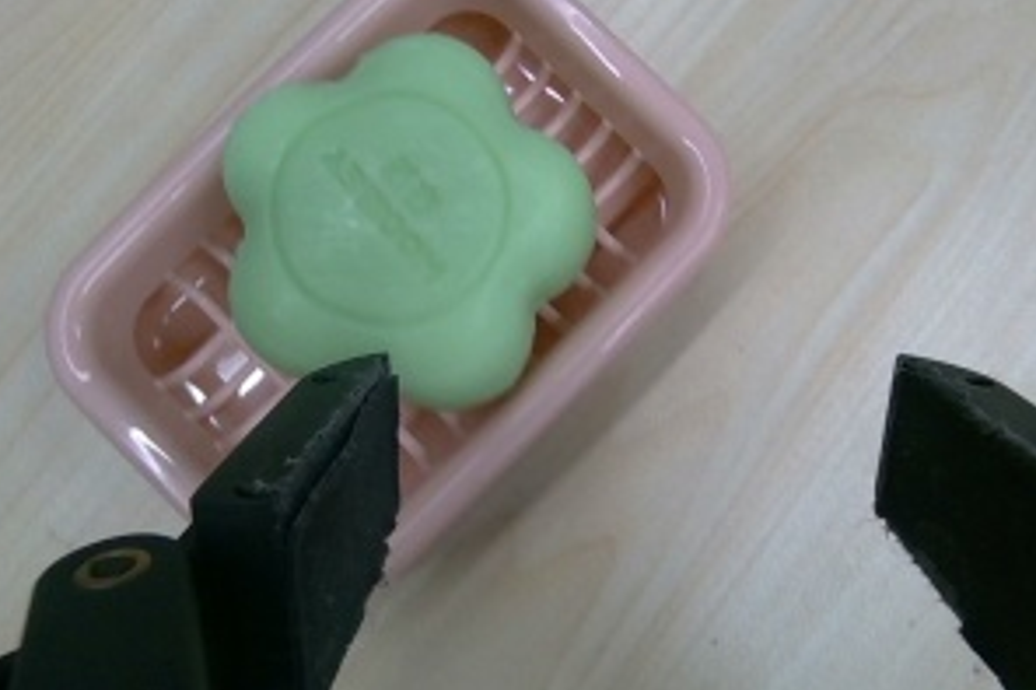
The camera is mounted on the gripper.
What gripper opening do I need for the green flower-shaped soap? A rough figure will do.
6 centimetres

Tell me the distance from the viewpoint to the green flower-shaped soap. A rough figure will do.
12 centimetres

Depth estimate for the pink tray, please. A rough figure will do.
15 centimetres

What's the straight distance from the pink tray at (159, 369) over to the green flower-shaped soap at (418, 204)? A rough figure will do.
7 centimetres

